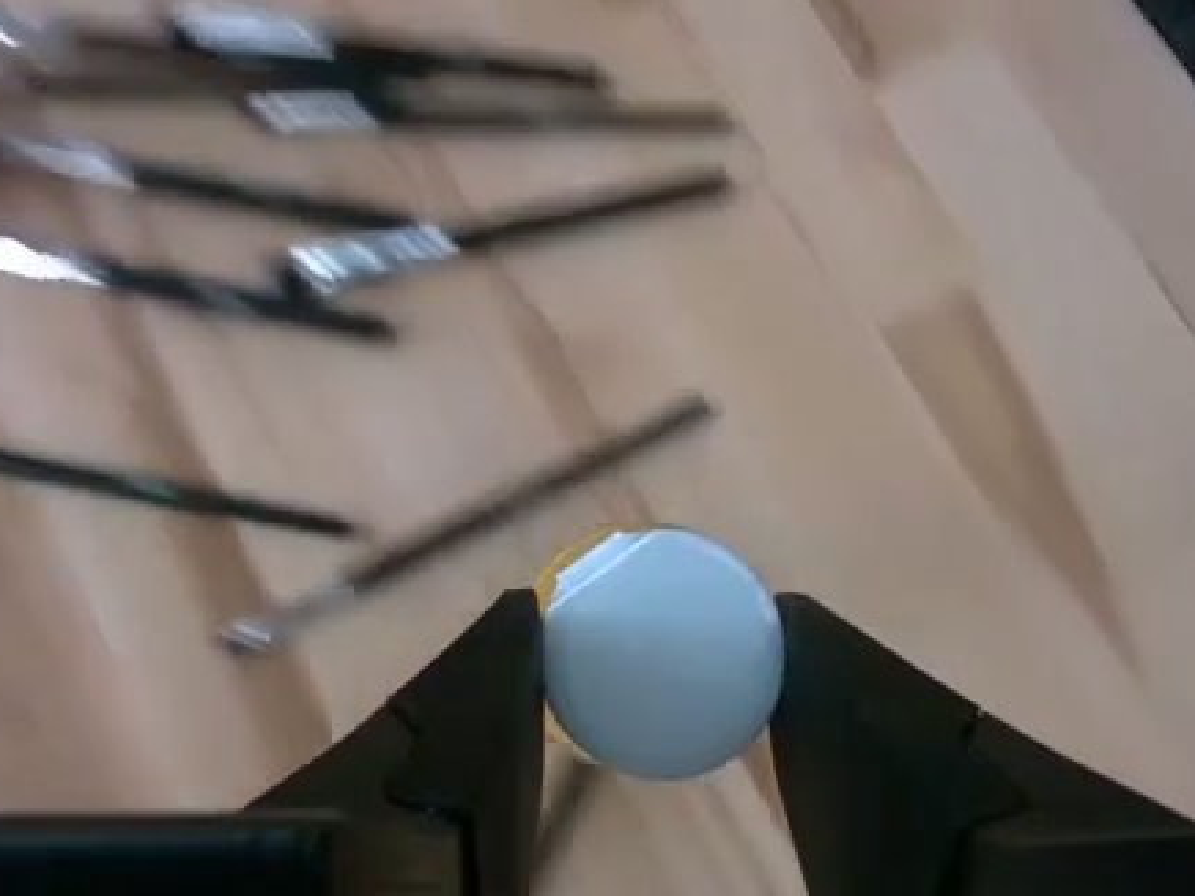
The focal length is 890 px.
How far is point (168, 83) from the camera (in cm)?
25.6
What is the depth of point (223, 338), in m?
0.24
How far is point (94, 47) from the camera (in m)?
0.26
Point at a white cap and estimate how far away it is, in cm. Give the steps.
Position in the image: (667, 642)
Edges: (664, 530), (664, 779)
Span in pixels = 779 - 530 = 249 px
Actual span ≈ 2.7 cm
Depth = focal length * actual span / span in pixels = 890 * 2.7 / 249 = 9.7 cm
